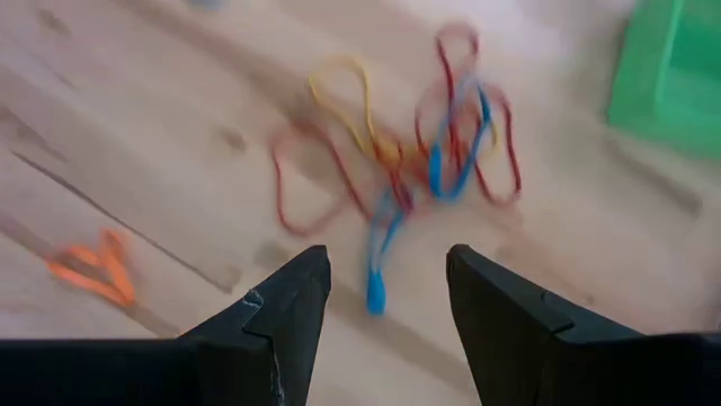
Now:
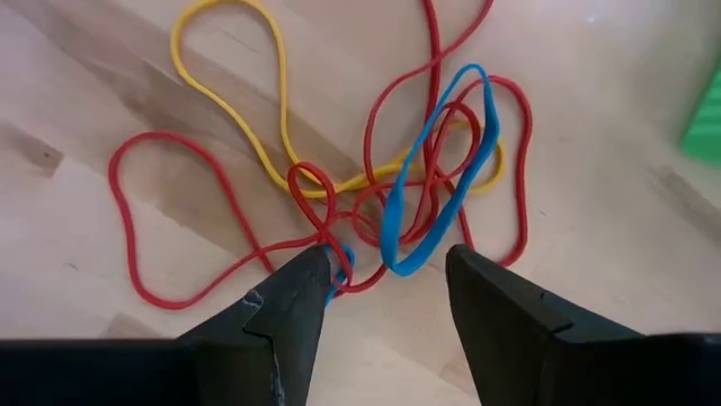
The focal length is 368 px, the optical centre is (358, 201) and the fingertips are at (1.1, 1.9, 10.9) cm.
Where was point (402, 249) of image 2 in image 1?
[443, 188]
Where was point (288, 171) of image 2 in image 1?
[373, 145]
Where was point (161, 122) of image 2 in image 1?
[301, 123]
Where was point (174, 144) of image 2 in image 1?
[307, 135]
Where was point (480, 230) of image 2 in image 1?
[490, 178]
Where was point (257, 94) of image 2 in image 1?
[354, 105]
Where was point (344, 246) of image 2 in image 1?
[407, 188]
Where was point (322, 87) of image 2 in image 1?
[389, 98]
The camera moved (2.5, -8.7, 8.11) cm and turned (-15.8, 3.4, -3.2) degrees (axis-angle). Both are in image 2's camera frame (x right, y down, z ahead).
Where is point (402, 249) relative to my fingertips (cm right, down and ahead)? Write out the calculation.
Match in image 1: (443, 188)
Lens distortion: small
Corrected for the turn = (443, 188) rotated by (15.8, -3.4, 3.2) degrees = (427, 88)
Shift in y = 88 − 249 = -161 px
Pixels from centre = 88 − 201 = -113 px
Depth = (focal length × move down − pixels from centre × move ahead) / shift = (368 × (-8.7) − (-113) × 8.11) / (-161) = (-3201.6 − (-916.43)) / (-161) = -2285.17 / (-161) = 14.2 cm
Right of the camera = (x − centre x) × depth / focal length = (402 − 358) × 14.2 / 368 = 1.7 cm
Down from the camera = (y − centre y) × depth / focal length = (249 − 201) × 14.2 / 368 = 1.9 cm
From the fingertips = (right, down, depth) − fingertips = (1.7, 1.9, 14.2) − (1.1, 1.9, 10.9) = (0.6, 0.0, 3.3) cm
Between the fingers? no
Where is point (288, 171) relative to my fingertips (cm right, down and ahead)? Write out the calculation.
Match in image 1: (373, 145)
Lens distortion: small
Corrected for the turn = (373, 145) rotated by (15.8, -3.4, 3.2) degrees = (358, 34)
Shift in y = 34 − 171 = -137 px
Pixels from centre = 34 − 201 = -167 px
Depth = (focal length × move down − pixels from centre × move ahead) / shift = (368 × (-8.7) − (-167) × 8.11) / (-137) = (-3201.6 − (-1354.37)) / (-137) = -1847.23 / (-137) = 13.5 cm
Right of the camera = (x − centre x) × depth / focal length = (288 − 358) × 13.5 / 368 = -2.6 cm
Down from the camera = (y − centre y) × depth / focal length = (171 − 201) × 13.5 / 368 = -1.1 cm
From the fingertips = (right, down, depth) − fingertips = (-2.6, -1.1, 13.5) − (1.1, 1.9, 10.9) = (-3.7, -3.0, 2.6) cm
Between the fingers? no
